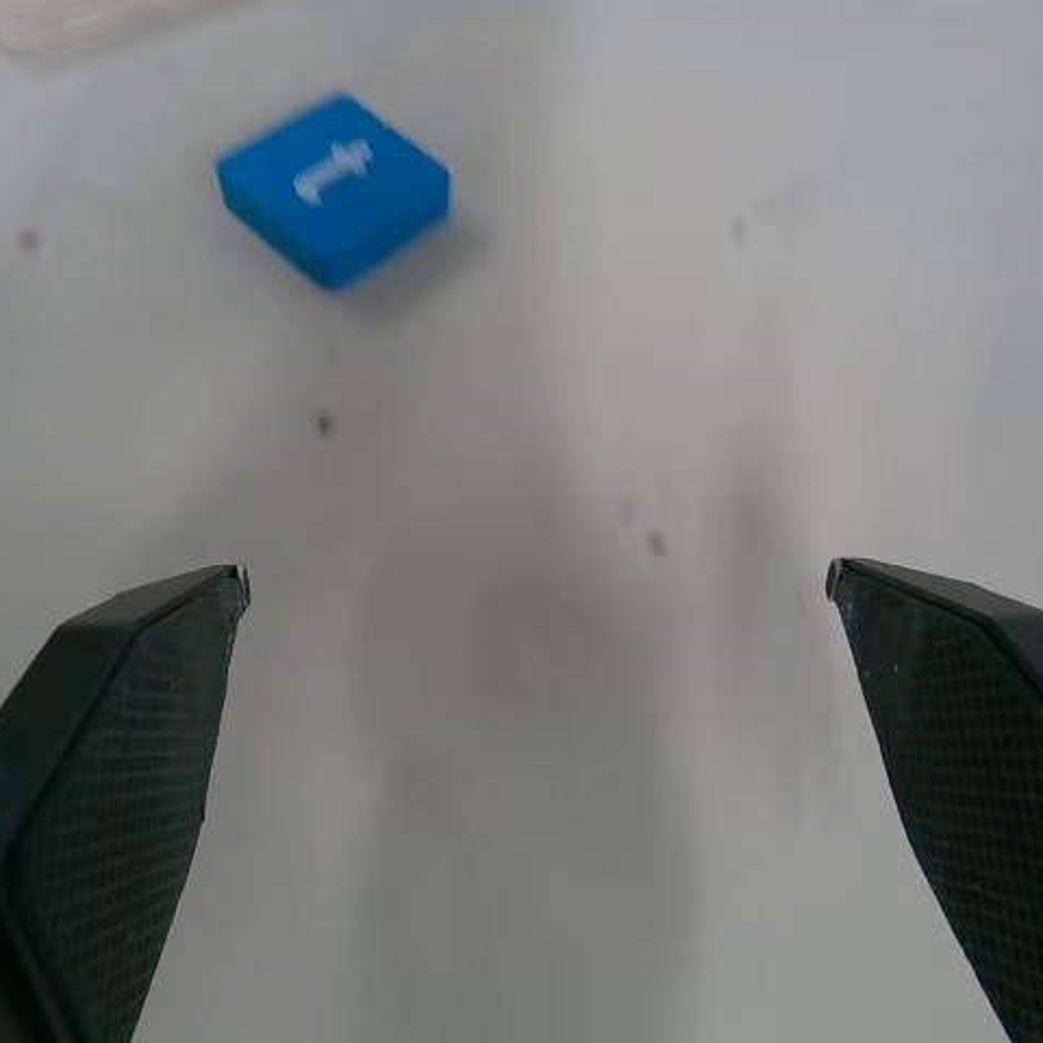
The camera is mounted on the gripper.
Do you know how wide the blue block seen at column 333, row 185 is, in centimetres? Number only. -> 3.5
